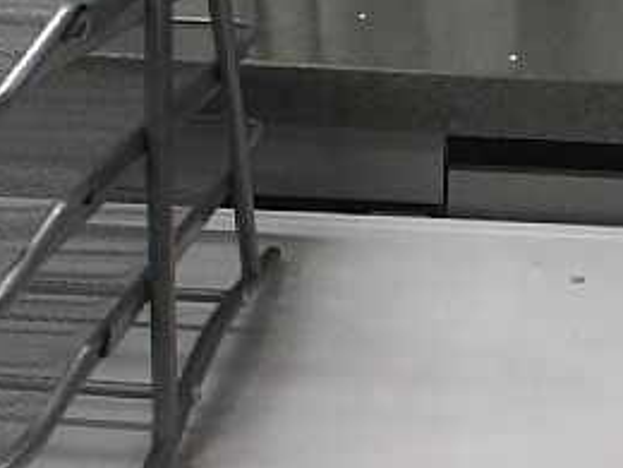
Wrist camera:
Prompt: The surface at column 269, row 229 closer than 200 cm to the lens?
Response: Yes.

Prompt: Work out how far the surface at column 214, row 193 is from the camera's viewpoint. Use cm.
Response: 59.5 cm.

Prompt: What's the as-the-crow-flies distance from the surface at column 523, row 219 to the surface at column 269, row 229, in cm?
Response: 15.9 cm.

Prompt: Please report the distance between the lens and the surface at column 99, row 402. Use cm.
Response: 53.8 cm.

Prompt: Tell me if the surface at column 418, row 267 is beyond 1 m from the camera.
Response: No.

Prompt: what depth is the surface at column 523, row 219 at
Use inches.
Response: 29.1 in.

